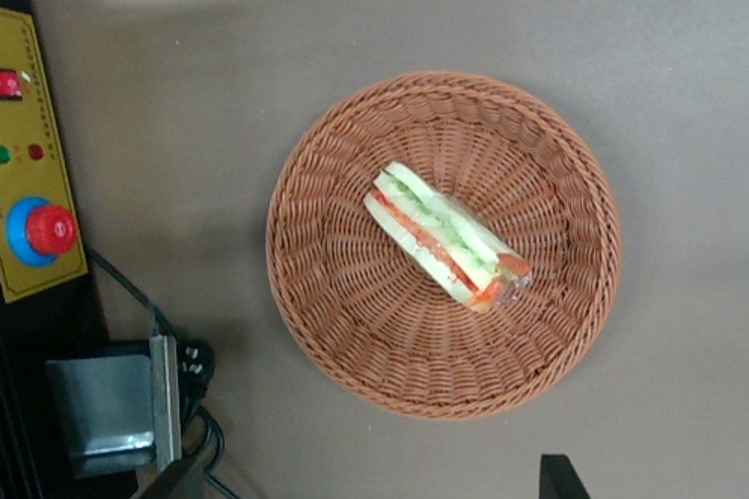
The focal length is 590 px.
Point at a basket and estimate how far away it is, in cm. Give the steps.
Pixel: (357, 305)
Edges: (267, 244), (620, 244)
Size in pixels = 620 - 267 = 353 px
Actual size ≈ 29.0 cm
Distance from the camera = focal length · actual size / size in pixels = 590 · 29.0 / 353 = 48.5 cm
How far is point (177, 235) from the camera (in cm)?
55.1
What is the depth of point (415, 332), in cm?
53.8
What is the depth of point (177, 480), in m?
0.13
